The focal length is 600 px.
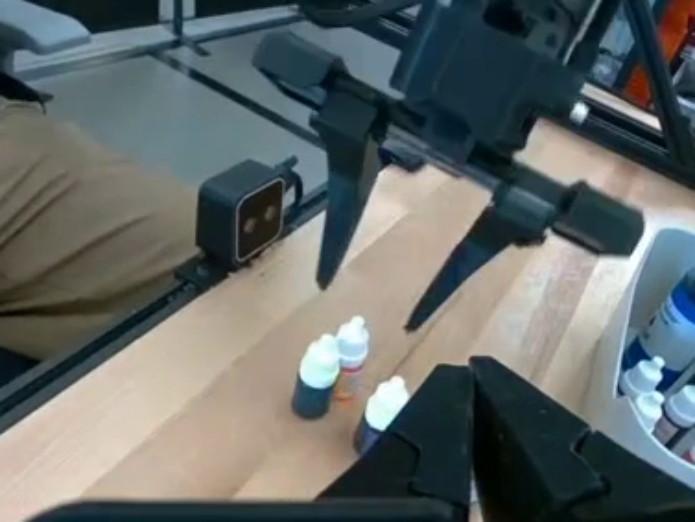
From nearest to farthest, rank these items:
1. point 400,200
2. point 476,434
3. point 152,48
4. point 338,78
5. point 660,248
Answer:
1. point 476,434
2. point 338,78
3. point 660,248
4. point 400,200
5. point 152,48

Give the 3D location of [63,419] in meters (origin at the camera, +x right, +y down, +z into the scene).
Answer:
(-0.120, 0.068, 0.267)

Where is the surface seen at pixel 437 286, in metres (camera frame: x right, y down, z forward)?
(0.042, 0.012, 0.269)

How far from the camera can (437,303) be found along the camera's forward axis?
0.271m

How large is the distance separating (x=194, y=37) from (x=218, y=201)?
2465 millimetres

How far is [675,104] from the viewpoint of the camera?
57.6 cm

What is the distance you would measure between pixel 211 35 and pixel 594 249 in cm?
264.5

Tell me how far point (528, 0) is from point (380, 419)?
7.36 inches

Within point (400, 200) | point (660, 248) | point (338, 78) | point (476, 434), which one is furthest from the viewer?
point (400, 200)

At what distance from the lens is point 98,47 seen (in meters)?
2.232

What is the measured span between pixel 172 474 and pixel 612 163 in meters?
0.526

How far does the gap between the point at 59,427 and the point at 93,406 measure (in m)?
0.015

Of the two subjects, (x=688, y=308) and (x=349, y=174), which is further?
(x=688, y=308)

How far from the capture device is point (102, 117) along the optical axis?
6.397 ft

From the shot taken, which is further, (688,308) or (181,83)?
(181,83)

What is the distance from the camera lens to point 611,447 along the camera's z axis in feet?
0.219

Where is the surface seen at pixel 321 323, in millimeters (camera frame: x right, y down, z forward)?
(-13, 35, 340)

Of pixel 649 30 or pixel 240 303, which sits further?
pixel 649 30

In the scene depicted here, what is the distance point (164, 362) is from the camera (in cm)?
29.9

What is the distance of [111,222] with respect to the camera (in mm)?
577

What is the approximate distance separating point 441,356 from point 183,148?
5.612 ft

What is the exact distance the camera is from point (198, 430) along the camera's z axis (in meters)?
0.274

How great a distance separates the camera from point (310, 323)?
0.338m
